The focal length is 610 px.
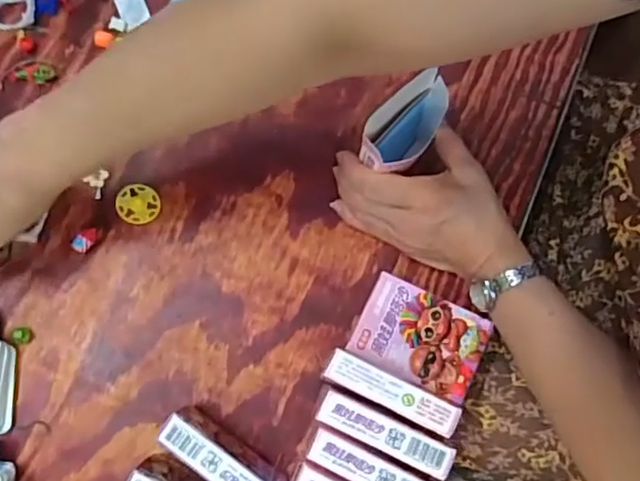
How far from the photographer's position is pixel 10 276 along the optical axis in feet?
1.564

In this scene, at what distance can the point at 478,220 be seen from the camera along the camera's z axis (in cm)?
43.1

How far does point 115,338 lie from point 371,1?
320mm

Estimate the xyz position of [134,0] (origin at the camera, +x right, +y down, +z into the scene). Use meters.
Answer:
(-0.158, -0.205, 0.521)

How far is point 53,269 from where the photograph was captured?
0.480m

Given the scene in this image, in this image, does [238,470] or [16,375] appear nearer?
[238,470]

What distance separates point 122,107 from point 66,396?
234mm

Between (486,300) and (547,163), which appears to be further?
(547,163)

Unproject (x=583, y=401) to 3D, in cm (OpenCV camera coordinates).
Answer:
(16.0, 9.8, 36.9)

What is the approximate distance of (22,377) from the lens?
45.8cm

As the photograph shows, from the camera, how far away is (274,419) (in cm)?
45.9

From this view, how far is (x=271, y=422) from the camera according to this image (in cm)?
45.9

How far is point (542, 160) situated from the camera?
50.2 centimetres

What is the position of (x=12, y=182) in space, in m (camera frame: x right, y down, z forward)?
(-0.192, -0.036, 0.380)

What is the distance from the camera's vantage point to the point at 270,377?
18.24 inches

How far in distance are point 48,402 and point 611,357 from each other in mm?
393

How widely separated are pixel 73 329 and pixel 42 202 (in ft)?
0.385

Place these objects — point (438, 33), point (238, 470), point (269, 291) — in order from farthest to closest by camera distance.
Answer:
point (269, 291)
point (238, 470)
point (438, 33)

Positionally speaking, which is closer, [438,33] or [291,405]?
[438,33]

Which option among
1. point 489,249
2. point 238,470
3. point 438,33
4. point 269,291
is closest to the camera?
point 438,33

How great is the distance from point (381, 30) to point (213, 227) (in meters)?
0.246

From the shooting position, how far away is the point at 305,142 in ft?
1.648

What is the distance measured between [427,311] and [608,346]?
4.87 inches
